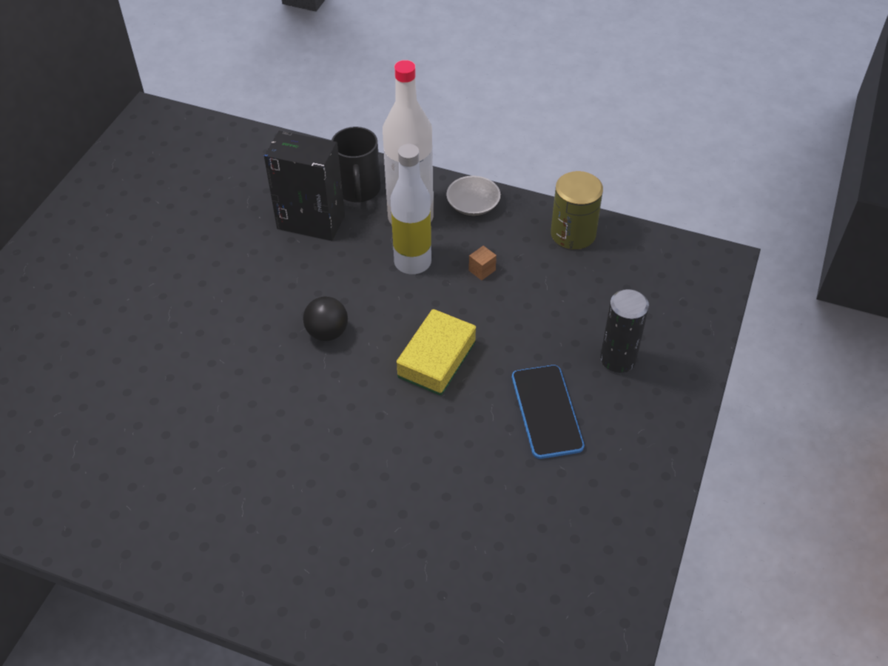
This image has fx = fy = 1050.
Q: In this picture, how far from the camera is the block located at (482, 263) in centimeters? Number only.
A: 164
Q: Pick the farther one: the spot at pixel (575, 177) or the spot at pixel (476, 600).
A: spot at pixel (575, 177)
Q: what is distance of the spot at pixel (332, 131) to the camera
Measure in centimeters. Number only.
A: 305
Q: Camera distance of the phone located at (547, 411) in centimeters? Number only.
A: 149
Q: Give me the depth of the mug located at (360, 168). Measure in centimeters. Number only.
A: 171
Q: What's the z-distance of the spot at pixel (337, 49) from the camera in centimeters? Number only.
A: 329
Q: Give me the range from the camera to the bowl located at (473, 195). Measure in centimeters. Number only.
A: 178
